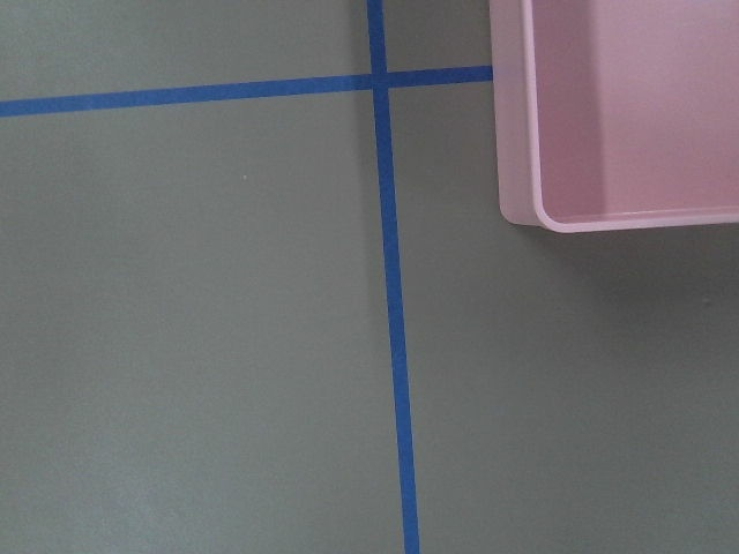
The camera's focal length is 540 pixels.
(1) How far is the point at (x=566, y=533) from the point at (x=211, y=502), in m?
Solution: 0.239 metres
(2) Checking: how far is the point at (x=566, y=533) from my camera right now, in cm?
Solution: 36.2 centimetres
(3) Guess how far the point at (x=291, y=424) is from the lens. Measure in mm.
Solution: 357 millimetres
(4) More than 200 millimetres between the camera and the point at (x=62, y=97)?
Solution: Yes
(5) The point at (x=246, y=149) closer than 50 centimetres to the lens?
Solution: Yes
